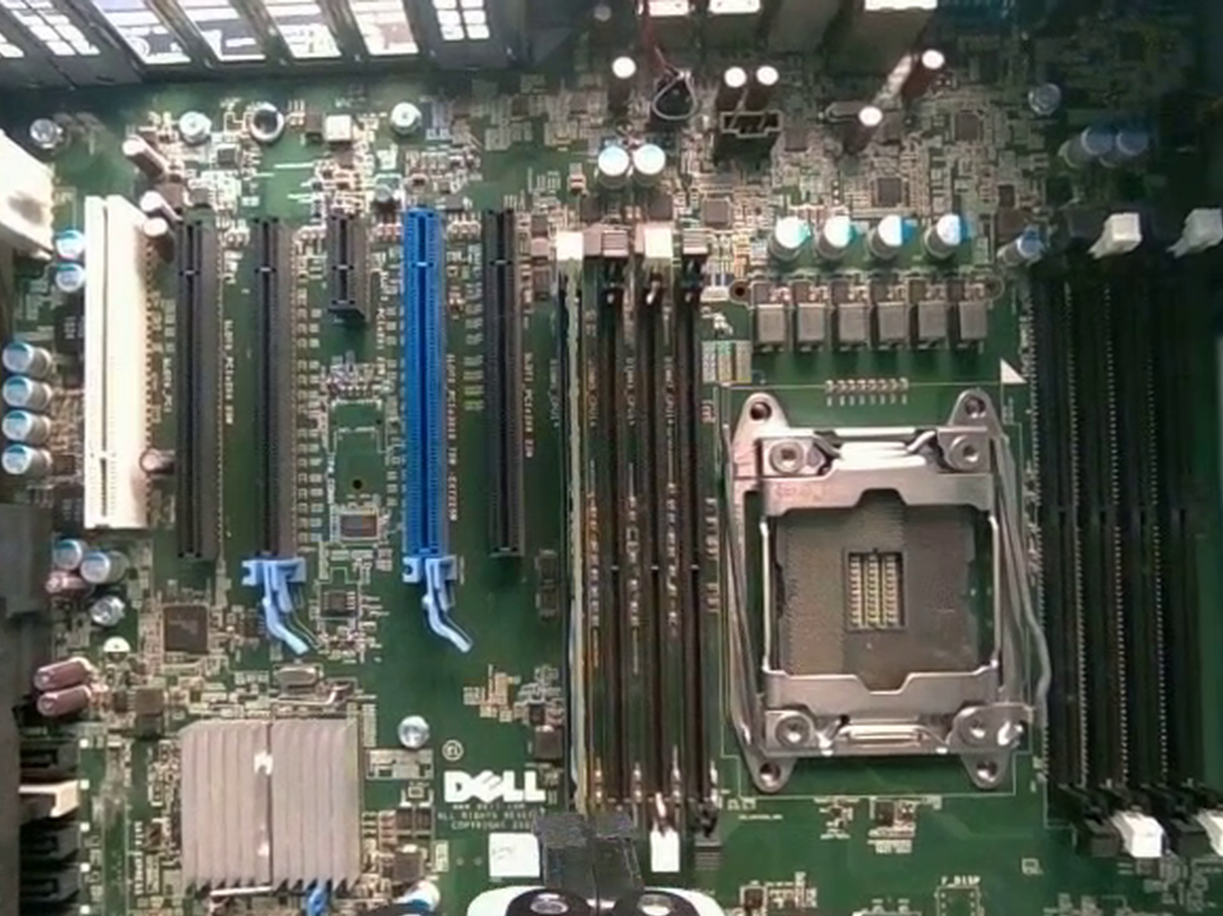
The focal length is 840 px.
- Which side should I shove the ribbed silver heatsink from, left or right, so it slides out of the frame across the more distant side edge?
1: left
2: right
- 1
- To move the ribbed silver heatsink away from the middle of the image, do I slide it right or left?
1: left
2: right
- 1
